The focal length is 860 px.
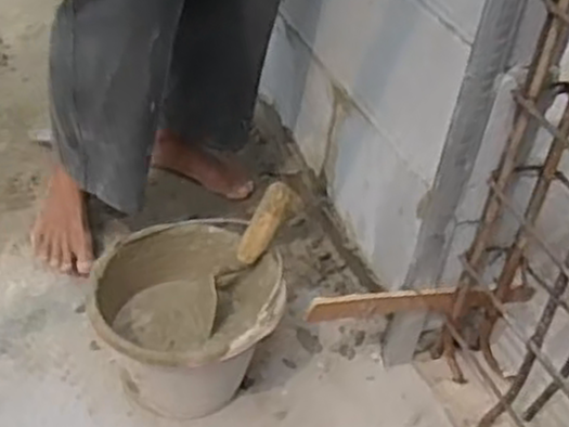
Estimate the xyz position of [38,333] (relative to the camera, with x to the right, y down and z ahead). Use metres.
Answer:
(-0.334, 0.162, 1.129)

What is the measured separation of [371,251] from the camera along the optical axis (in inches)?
49.44

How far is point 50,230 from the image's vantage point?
4.112 ft

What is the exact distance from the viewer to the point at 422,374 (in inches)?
45.89

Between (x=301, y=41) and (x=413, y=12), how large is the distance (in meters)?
0.33

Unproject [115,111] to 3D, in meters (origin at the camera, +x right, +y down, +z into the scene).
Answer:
(-0.220, -0.132, 1.099)

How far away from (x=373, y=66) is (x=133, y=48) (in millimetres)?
334

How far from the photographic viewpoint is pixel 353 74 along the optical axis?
124.1 cm

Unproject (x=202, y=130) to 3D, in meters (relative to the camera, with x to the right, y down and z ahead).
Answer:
(-0.132, -0.130, 1.349)

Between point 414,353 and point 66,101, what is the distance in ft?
1.89

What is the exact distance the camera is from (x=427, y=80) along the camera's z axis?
1067mm

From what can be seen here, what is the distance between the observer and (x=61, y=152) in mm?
1234

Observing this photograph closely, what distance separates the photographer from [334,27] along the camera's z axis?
127.4cm

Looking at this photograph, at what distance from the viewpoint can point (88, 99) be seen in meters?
1.09

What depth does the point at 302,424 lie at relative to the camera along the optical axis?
1.07m

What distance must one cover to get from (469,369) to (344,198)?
323 mm

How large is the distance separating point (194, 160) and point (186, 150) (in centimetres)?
2.5

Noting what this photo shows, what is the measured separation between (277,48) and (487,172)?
0.56m
